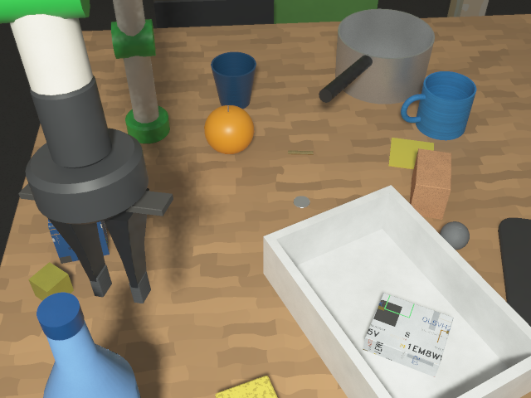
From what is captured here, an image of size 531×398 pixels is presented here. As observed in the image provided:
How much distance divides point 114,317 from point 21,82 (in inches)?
86.85

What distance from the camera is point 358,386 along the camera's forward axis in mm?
684

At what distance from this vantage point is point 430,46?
1.084 m

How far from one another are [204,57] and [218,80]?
0.608 ft

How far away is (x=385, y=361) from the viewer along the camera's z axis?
2.481ft

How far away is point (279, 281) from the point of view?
80.5 cm

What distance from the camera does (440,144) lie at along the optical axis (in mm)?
1045

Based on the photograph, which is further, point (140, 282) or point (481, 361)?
point (481, 361)

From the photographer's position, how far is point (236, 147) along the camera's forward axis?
989 mm

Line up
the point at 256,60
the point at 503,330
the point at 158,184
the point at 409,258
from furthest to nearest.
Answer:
1. the point at 256,60
2. the point at 158,184
3. the point at 409,258
4. the point at 503,330

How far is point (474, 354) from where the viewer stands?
0.763m

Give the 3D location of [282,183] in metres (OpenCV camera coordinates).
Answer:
(0.026, -0.024, 0.978)

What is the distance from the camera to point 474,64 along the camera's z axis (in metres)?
1.215

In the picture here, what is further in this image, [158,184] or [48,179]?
[158,184]

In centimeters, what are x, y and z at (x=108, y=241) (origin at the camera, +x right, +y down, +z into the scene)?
(-22.3, 6.1, 89.3)

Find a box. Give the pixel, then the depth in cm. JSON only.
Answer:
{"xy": [408, 334], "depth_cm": 75.0}

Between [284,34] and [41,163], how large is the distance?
918 millimetres

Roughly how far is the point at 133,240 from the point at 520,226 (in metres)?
0.626
